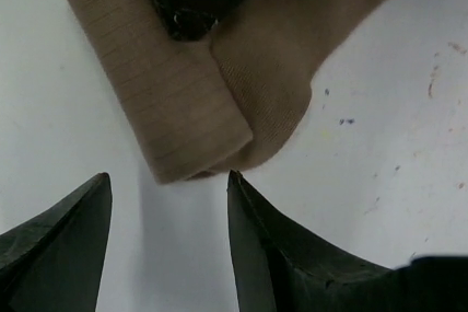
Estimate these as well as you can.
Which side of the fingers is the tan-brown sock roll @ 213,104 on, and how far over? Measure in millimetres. 16 millimetres right, roughly.
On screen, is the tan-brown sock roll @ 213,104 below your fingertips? No.
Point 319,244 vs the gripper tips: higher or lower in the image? In the image, point 319,244 appears lower than the gripper tips.
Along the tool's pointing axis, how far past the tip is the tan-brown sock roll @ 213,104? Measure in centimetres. Approx. 2.5 centimetres.
